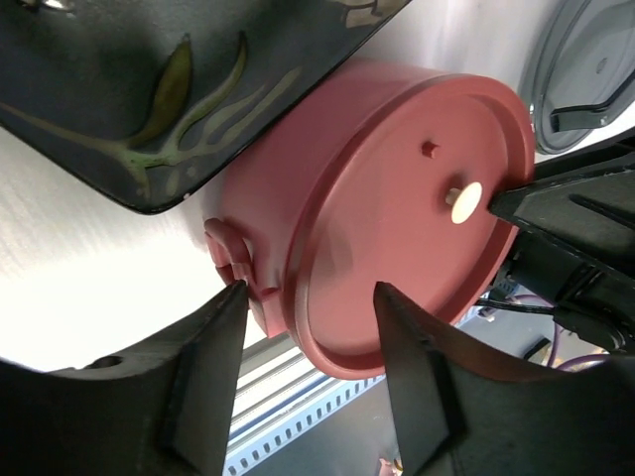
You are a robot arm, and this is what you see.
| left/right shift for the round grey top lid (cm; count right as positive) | +19.6 |
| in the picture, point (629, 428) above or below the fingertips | below |
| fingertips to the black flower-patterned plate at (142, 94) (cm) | 9.4 |
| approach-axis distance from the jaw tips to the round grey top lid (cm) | 19.6 |
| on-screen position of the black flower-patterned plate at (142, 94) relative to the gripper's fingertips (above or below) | above |
